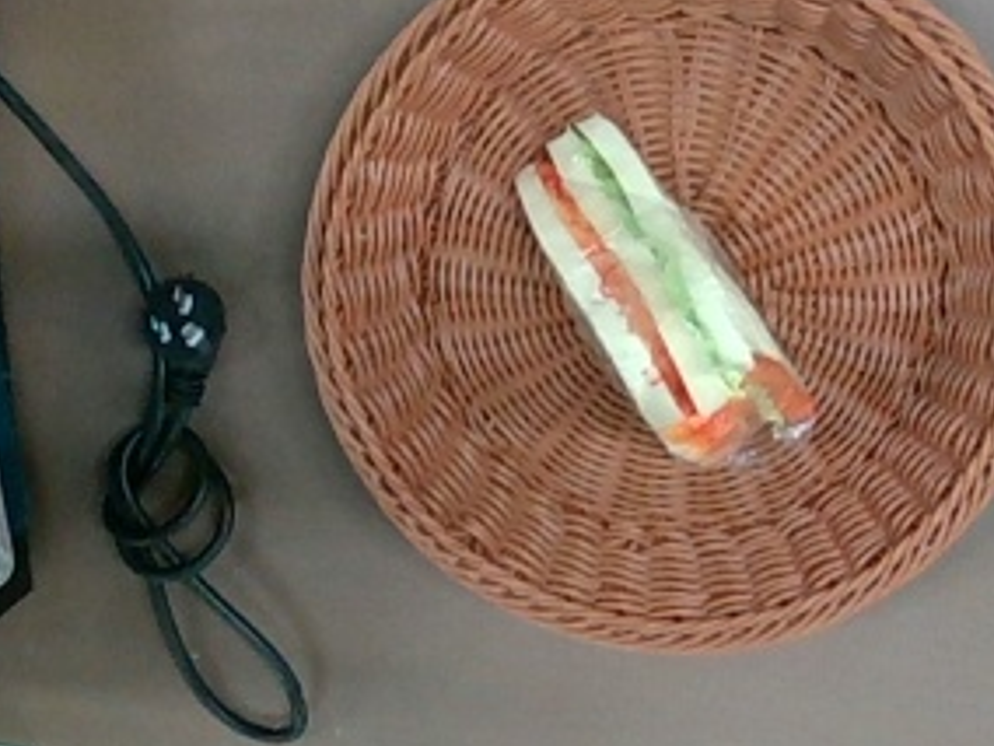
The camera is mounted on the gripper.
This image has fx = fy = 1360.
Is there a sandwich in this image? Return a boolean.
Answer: true
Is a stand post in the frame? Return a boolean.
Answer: false
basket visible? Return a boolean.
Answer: true
